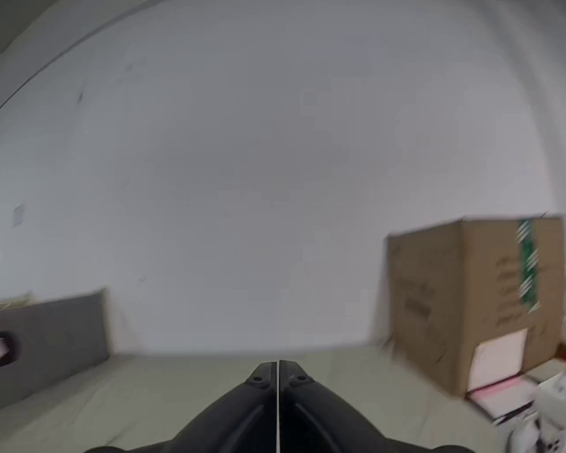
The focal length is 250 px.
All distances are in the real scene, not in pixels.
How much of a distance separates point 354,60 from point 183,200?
126.2 centimetres

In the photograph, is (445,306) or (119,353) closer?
(445,306)

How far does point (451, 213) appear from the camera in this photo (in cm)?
114.3

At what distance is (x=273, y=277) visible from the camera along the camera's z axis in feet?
3.788

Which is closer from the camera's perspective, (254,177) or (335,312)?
(335,312)

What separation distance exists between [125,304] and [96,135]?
1136 mm

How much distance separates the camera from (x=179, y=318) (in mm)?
1146

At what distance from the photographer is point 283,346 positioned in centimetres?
110.4

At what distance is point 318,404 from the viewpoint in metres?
0.067

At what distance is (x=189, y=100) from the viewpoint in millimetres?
1300

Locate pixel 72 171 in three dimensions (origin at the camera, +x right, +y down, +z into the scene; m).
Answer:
(-1.428, -0.433, 1.307)

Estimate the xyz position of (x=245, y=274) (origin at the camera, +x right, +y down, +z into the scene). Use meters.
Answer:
(-0.177, 0.227, 1.162)

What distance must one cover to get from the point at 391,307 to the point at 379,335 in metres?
0.154

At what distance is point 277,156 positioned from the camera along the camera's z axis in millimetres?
1226

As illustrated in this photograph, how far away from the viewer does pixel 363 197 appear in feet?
3.867

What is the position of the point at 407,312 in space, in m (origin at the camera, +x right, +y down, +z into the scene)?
(0.516, 0.340, 0.907)

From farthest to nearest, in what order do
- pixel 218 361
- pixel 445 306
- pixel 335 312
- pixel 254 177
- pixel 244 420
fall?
pixel 254 177 > pixel 335 312 > pixel 218 361 > pixel 445 306 > pixel 244 420

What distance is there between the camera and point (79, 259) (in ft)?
4.002

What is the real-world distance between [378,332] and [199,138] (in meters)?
1.358

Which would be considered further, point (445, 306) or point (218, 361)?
point (218, 361)

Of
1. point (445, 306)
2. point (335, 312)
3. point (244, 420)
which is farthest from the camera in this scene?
point (335, 312)

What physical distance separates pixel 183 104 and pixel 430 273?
4.863 feet

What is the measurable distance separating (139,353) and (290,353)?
32.76 inches
